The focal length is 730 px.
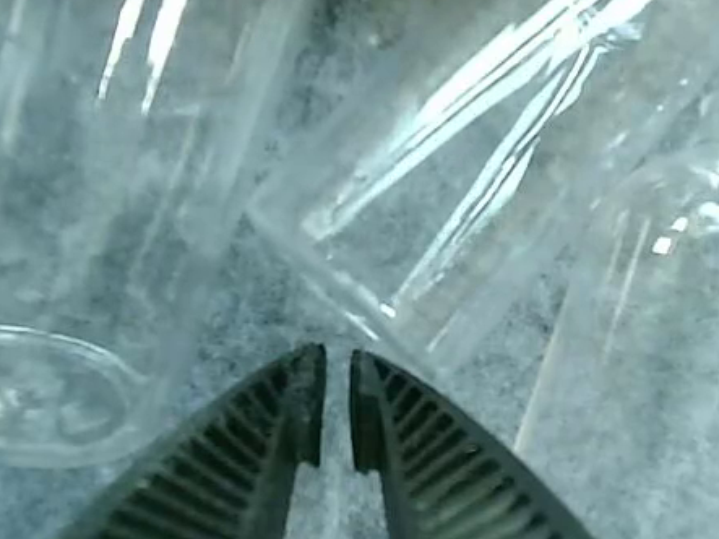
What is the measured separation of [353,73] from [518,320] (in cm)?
5.6

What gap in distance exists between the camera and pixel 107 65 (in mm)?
134

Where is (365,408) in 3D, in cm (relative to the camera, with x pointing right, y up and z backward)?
(0.1, -2.0, -10.7)

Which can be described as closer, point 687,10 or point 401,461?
point 401,461

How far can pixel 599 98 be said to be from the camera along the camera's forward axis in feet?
0.458

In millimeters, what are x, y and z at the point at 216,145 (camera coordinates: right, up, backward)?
(-26, 23, -135)

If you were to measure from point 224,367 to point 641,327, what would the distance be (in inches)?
3.08

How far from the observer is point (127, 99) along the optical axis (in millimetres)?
134

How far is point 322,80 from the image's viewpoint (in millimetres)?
137

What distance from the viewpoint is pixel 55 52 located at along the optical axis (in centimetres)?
13.4

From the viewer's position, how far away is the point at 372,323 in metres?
0.134

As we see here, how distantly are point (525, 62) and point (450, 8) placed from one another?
0.058ft

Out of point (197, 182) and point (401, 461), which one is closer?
point (401, 461)

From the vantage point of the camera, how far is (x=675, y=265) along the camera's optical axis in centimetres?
13.9

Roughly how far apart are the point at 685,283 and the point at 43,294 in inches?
4.66

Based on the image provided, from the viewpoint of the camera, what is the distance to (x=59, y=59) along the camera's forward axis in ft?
0.439

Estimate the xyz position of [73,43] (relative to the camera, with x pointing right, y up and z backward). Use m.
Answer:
(-0.052, 0.041, -0.134)

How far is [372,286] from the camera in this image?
0.135m

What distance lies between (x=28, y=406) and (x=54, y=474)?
0.49 inches

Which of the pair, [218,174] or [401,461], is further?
[218,174]
